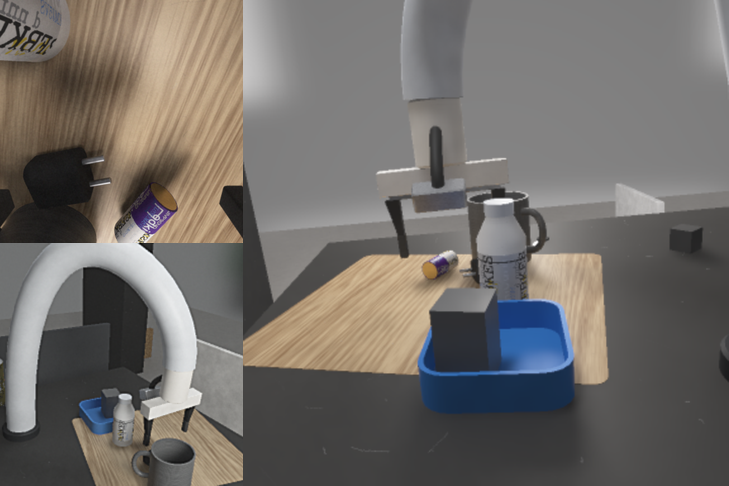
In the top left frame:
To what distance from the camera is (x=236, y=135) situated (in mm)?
121

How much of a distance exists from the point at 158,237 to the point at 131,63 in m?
0.157

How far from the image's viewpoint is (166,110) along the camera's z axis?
0.117m

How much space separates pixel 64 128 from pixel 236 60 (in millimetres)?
125

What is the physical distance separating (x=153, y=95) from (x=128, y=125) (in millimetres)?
28

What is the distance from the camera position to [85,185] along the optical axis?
11.3 centimetres

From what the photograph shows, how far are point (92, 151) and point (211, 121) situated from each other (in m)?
0.091

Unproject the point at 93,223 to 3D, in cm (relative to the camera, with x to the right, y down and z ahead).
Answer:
(-2.6, 9.5, 15.2)

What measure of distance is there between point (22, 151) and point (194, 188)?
14.3 cm

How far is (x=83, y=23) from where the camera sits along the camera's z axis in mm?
101

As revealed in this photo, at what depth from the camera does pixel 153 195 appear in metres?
0.117

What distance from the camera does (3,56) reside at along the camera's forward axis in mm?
70

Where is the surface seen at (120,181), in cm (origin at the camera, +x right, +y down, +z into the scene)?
(-0.1, 4.9, 13.6)

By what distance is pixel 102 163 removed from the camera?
0.131 m

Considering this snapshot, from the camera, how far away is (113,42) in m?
0.104

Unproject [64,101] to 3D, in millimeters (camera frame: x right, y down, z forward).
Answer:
(-41, -14, 116)

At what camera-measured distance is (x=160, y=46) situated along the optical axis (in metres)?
0.104
